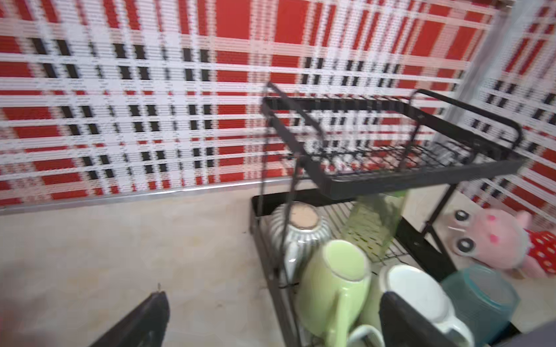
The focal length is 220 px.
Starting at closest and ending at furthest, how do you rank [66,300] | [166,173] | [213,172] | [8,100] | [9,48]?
[66,300] → [9,48] → [8,100] → [166,173] → [213,172]

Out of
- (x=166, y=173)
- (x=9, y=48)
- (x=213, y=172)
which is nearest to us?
(x=9, y=48)

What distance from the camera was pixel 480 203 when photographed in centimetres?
68.1

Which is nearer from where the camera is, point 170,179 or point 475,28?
point 170,179

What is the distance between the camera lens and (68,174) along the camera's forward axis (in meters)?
0.455

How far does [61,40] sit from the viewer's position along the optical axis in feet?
1.139

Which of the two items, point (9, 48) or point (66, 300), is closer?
point (66, 300)

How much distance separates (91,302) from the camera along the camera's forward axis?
0.303 meters

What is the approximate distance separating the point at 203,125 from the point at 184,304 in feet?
1.118

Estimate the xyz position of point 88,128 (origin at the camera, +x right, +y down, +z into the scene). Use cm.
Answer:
(-37.2, -8.3, 42.6)

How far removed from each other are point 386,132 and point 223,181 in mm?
513

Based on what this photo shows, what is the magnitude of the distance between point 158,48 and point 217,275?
38.7 cm

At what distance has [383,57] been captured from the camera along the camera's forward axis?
0.562 meters

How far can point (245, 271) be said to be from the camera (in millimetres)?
376

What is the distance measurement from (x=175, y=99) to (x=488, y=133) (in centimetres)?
82.4

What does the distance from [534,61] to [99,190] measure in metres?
1.058

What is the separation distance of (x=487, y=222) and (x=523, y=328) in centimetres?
16.9

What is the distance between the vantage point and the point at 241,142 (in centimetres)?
56.6

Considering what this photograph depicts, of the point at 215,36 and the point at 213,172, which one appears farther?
the point at 213,172

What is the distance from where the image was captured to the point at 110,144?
0.458 m

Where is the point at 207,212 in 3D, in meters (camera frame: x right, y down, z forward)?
(-0.152, 0.078, 0.471)

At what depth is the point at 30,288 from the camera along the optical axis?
1.004ft

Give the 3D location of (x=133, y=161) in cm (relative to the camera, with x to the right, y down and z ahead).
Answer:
(-32.8, -2.5, 49.5)
